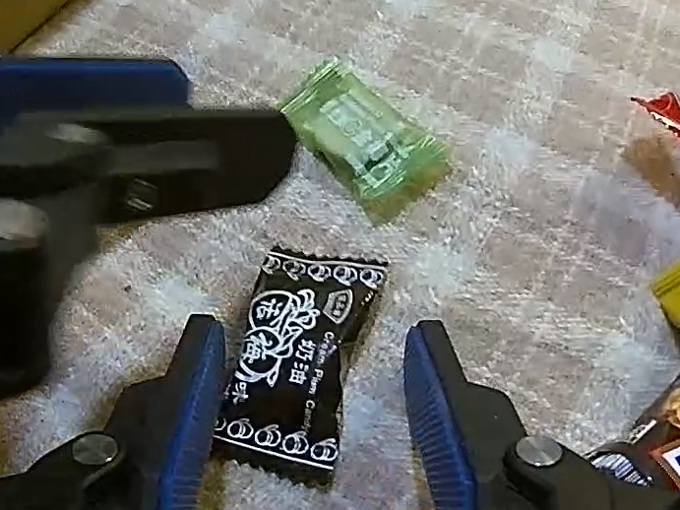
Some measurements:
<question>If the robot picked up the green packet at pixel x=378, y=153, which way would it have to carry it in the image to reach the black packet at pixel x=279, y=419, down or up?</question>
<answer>Down</answer>
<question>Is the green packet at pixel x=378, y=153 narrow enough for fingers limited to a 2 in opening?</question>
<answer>Yes</answer>
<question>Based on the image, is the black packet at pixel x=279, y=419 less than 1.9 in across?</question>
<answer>Yes</answer>
